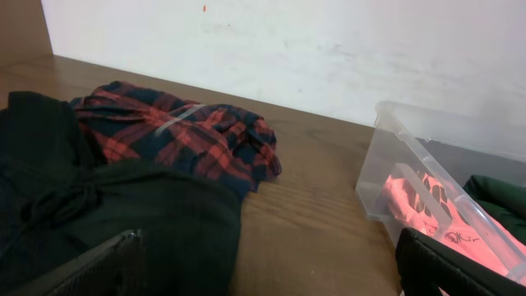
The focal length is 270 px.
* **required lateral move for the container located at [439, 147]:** right
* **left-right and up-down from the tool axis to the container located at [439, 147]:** 25.2 cm right, then 9.5 cm down
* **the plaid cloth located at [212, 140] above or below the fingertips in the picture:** above
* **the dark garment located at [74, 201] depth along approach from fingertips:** 9.9 cm
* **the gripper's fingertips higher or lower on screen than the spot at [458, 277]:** higher
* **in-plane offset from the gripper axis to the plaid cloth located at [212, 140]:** 6.2 cm left, then 5.9 cm down
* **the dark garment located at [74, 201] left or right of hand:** left
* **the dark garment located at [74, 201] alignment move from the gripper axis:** 15.1 cm left, then 5.8 cm down
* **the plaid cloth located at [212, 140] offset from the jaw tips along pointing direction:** 21.8 cm
